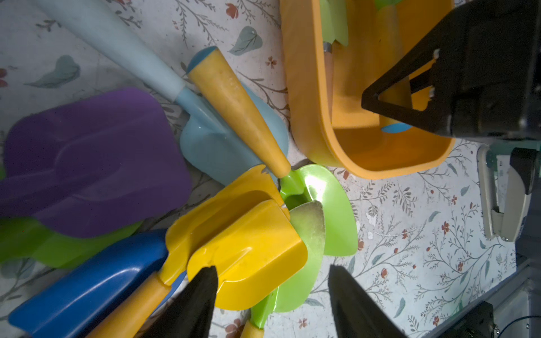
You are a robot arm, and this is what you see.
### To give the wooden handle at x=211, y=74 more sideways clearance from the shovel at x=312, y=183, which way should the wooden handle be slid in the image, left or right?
Left.

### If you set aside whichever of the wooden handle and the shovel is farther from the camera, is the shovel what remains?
No.

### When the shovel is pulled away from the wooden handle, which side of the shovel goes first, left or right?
Right.

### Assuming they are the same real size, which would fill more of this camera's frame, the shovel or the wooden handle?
The wooden handle.

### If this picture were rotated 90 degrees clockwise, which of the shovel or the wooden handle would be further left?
The shovel.

